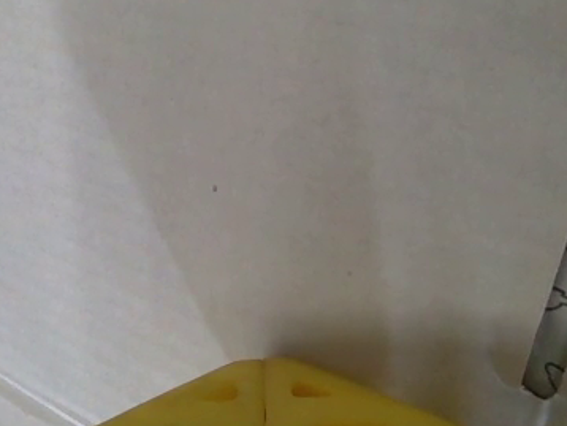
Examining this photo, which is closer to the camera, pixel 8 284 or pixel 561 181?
pixel 561 181

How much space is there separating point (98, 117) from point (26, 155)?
20 millimetres

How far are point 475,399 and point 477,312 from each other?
0.039ft

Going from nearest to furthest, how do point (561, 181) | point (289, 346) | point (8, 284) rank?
point (561, 181)
point (289, 346)
point (8, 284)

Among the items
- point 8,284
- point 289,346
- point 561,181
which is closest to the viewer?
point 561,181

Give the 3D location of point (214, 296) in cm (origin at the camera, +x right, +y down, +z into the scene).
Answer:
(-1.1, 1.3, 9.9)

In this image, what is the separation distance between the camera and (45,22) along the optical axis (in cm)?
10.3

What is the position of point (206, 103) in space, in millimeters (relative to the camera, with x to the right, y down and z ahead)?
(-12, -16, 91)

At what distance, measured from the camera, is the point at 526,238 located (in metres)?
0.075

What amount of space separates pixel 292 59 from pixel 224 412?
46mm

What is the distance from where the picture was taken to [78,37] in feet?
0.329

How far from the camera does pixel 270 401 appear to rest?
0.079 meters

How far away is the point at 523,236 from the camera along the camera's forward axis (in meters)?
0.075

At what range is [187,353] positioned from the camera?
105 mm

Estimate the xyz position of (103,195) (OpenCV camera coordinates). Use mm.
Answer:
(-31, -3, 106)

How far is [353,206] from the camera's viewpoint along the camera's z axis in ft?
0.277

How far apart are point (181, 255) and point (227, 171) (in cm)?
1.7

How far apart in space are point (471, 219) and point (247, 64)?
37 millimetres

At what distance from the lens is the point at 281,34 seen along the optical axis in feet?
0.273

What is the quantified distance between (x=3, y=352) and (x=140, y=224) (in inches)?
2.01

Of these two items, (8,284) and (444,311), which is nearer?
(444,311)

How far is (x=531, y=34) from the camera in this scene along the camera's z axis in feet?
0.227
